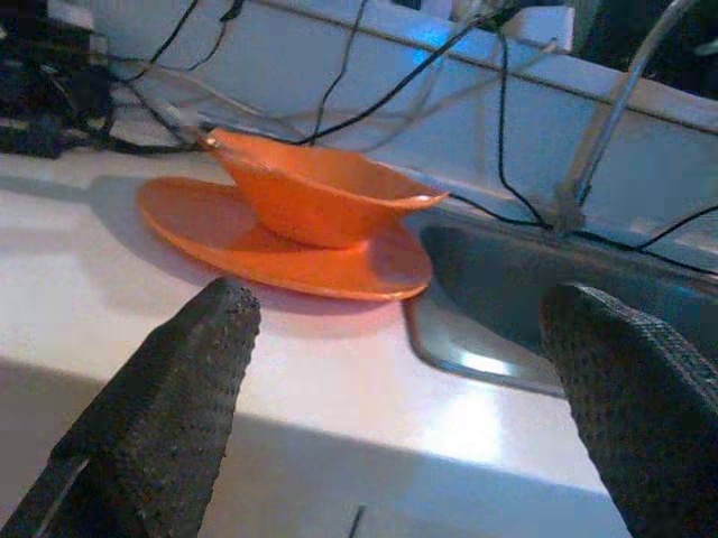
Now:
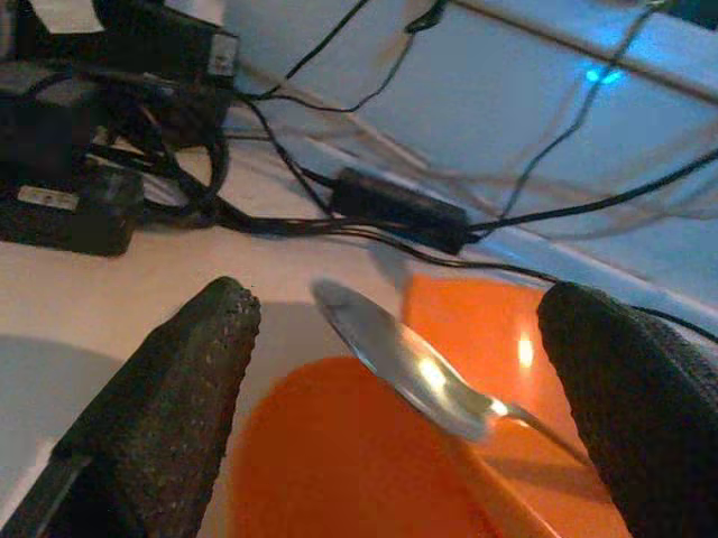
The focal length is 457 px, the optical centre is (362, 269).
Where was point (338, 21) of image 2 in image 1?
[178, 21]
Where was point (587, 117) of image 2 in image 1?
[349, 65]
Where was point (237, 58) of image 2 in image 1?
[110, 52]
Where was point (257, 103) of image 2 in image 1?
[131, 84]
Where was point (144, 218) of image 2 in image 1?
[66, 145]
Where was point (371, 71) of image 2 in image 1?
[208, 52]
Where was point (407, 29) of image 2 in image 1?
[221, 19]
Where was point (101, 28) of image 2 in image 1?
[5, 34]
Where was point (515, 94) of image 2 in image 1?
[303, 56]
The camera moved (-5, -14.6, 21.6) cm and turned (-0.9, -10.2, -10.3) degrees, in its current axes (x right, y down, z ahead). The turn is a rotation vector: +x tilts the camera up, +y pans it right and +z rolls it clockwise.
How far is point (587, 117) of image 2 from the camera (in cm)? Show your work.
Match in image 1: (349, 65)
Lens distortion: small
Without the rotation = (349, 65) rotated by (0.9, 10.2, 10.3) degrees = (469, 61)
Parallax in x = 469 − 587 = -118 px
Pixels from centre = 469 − 362 = 107 px
Depth = (focal length × move right − pixels from centre × move ahead) / parallax = (457 × (-5) − 107 × 21.6) / (-118) = (-2285 − 2311.2) / (-118) = -4596.2 / (-118) = 39.0 cm
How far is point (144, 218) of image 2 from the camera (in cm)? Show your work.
Match in image 1: (66, 145)
Lens distortion: small
Without the rotation = (66, 145) rotated by (0.9, 10.2, 10.3) degrees = (193, 108)
Parallax in y = 108 − 218 = -110 px
Pixels from centre = 108 − 269 = -161 px
Depth = (focal length × move down − pixels from centre × move ahead) / parallax = (457 × (-14.6) − (-161) × 21.6) / (-110) = (-6672.2 − (-3477.6)) / (-110) = -3194.6 / (-110) = 29.0 cm
